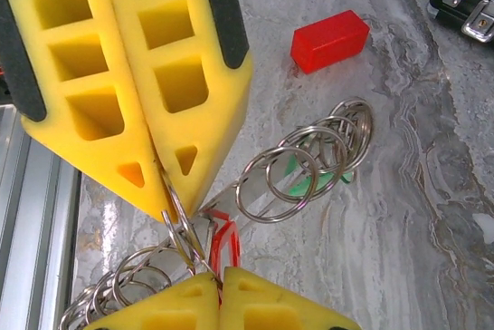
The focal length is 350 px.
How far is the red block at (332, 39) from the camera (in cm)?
29.4
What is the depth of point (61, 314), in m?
0.232
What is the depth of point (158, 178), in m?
0.077
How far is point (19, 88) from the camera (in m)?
0.073
